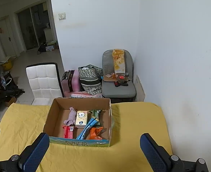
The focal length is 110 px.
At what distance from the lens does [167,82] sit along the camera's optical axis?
0.619 m

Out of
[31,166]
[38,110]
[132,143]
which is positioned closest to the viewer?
[31,166]

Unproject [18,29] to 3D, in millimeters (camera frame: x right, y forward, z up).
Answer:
(-3222, 2900, 2415)

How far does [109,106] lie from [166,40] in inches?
22.04

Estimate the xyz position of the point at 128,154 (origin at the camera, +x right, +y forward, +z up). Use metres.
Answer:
(0.126, 0.474, -0.333)

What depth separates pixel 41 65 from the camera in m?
0.953

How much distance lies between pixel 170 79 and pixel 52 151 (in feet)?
2.570

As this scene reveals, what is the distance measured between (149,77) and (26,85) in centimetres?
233.5

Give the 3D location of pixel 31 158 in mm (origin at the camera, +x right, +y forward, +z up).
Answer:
(-55, 56, -52)

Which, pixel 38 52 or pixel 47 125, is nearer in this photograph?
pixel 47 125

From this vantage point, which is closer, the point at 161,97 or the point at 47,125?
the point at 47,125

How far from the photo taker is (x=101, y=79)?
142.0cm

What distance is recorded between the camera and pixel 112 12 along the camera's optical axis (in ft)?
3.391

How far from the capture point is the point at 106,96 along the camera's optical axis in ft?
4.008

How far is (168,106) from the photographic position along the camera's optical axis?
1.982 ft

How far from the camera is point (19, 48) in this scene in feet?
10.959

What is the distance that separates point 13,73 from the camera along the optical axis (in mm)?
2395

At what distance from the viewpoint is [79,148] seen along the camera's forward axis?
0.486 m

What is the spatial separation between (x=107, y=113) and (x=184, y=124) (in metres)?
0.447

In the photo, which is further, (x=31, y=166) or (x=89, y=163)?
(x=89, y=163)

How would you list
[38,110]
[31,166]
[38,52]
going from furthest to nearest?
[38,52] > [38,110] > [31,166]

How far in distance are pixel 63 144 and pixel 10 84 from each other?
83.82 inches

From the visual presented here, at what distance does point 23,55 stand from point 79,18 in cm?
363.1
